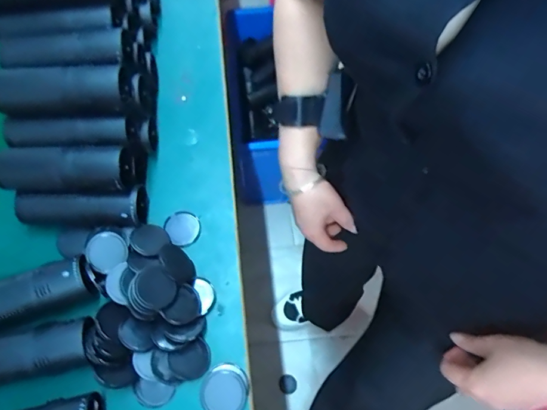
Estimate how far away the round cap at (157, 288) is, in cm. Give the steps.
Endpoints: (154, 264), (154, 311)
True size ≈ 5.6 cm
Size in the image = 311 - 264 = 47 px
Focal length ≈ 380 px
Depth = focal length × true size / size in the image = 380 × 5.6 / 47 = 45.3 cm
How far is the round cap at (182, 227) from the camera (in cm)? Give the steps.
Endpoints: (163, 227), (201, 227)
True size ≈ 5.1 cm
Size in the image = 201 - 163 = 38 px
Depth = focal length × true size / size in the image = 380 × 5.1 / 38 = 51.0 cm
